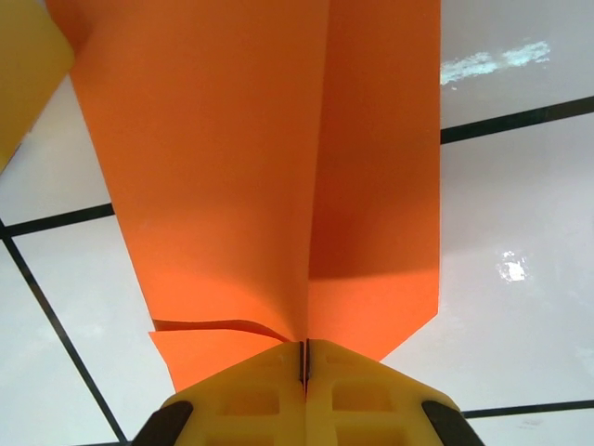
Which is nearer to the camera, would you say: the surface at (192, 45) or the surface at (178, 313)? The surface at (192, 45).
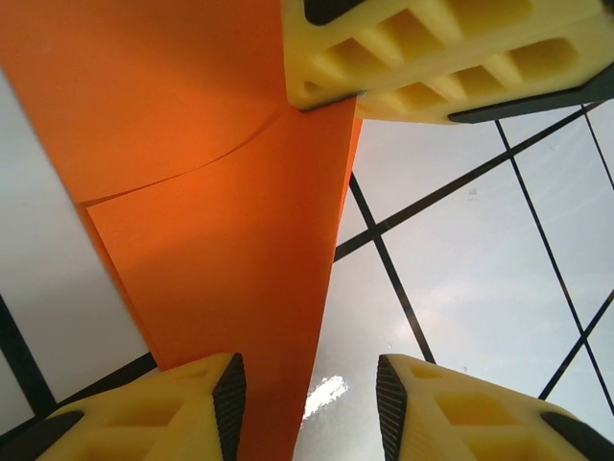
Which is nearer to the camera, would you say: the surface at (530, 271) or the surface at (343, 400)? The surface at (343, 400).
